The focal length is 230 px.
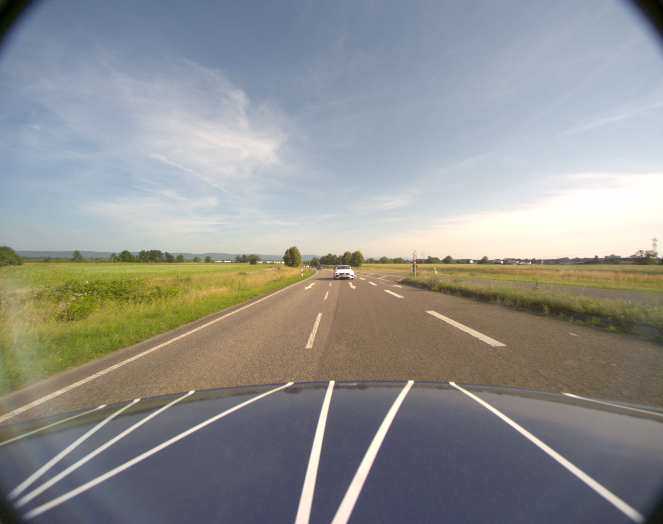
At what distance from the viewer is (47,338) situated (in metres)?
5.51

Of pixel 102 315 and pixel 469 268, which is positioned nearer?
pixel 102 315

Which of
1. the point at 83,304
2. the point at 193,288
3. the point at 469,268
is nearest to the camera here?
the point at 83,304

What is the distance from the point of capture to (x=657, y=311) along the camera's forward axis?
195 inches

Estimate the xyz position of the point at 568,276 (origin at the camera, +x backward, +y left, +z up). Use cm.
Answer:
(-2615, -2680, -159)

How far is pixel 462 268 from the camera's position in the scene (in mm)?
42923

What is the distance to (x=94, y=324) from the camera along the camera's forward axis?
686 centimetres

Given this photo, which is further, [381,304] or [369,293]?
[369,293]

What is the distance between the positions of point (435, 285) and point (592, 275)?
2555cm

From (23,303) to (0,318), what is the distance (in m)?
0.87

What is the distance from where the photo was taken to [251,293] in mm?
13858

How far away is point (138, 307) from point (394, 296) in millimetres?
11599

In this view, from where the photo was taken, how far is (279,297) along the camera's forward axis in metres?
12.2

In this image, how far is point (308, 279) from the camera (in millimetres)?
26285

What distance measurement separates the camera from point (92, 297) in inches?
373

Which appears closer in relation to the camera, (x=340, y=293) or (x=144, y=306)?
(x=144, y=306)

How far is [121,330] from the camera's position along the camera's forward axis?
6115 millimetres

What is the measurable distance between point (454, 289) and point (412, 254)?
24956mm

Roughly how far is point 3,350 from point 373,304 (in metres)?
9.58

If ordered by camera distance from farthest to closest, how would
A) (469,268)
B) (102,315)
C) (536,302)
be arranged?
(469,268), (102,315), (536,302)

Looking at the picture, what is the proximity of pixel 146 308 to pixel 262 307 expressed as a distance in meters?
5.01

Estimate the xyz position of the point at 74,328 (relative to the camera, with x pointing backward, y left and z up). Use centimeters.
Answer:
(-673, 739, -190)

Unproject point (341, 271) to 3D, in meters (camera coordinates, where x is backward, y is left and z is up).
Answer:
(-24.11, -1.09, -0.99)
